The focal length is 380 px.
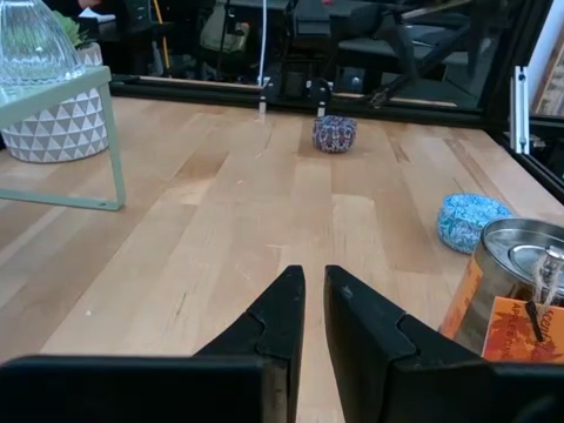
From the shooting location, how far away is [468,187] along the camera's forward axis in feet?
1.63

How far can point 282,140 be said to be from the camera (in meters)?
0.59

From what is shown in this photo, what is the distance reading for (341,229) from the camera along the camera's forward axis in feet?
1.28

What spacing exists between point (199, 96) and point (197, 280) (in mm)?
525

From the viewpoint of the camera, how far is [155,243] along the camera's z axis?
349 mm

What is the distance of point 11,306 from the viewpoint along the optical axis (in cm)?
27.3

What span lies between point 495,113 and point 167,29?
7.784ft

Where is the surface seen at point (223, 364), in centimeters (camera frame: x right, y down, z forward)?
(-0.5, 1.4, 3.5)

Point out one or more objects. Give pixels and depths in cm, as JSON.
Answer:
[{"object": "small purple patterned holder", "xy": [337, 133], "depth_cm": 53.1}]

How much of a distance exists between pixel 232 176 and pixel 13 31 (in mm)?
260

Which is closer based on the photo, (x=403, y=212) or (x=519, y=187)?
(x=403, y=212)

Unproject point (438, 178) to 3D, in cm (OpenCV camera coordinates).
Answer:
(21.1, -4.5, 51.6)

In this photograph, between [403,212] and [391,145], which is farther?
[391,145]

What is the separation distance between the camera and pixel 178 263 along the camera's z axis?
326mm

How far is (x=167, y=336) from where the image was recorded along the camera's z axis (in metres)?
0.26

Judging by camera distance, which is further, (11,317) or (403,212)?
(403,212)

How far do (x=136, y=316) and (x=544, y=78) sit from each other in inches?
162.32

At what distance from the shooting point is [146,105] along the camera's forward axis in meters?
0.71
